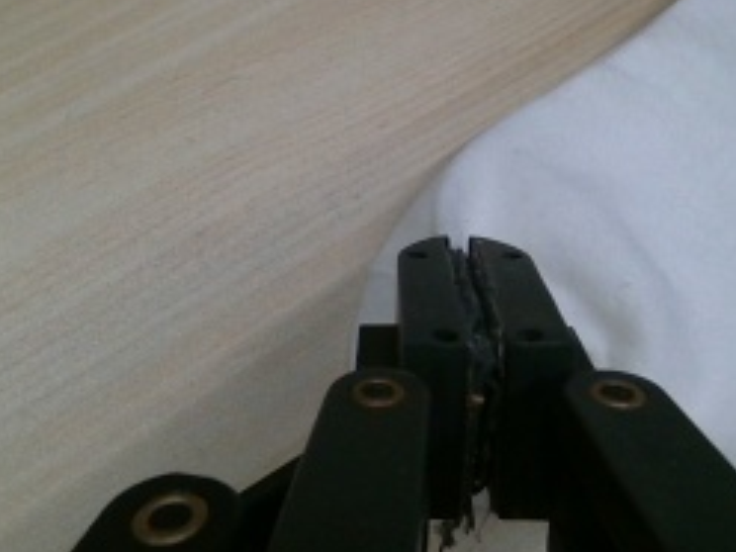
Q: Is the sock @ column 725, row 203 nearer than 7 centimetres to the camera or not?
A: no
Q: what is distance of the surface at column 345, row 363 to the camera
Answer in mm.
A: 122 millimetres
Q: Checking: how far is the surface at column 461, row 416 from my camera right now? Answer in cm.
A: 7.6 centimetres
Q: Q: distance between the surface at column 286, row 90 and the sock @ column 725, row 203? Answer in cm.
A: 9.8 centimetres
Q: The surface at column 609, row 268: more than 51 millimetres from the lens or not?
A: yes
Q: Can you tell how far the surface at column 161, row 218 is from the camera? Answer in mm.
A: 129 millimetres
